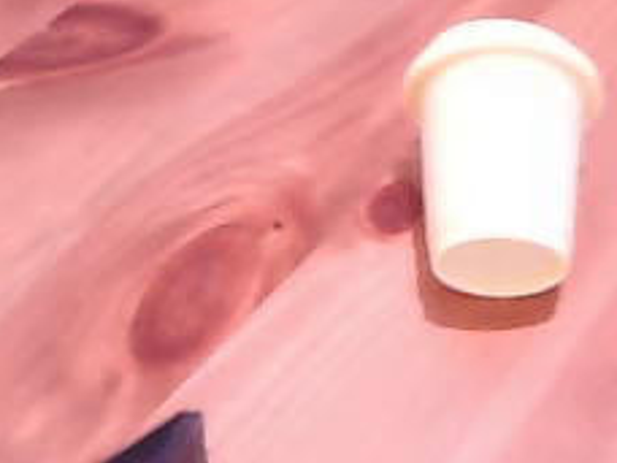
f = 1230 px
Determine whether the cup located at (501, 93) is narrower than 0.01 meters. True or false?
false

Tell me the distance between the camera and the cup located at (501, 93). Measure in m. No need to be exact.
around 0.22 meters

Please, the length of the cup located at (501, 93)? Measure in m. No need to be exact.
around 0.05 meters

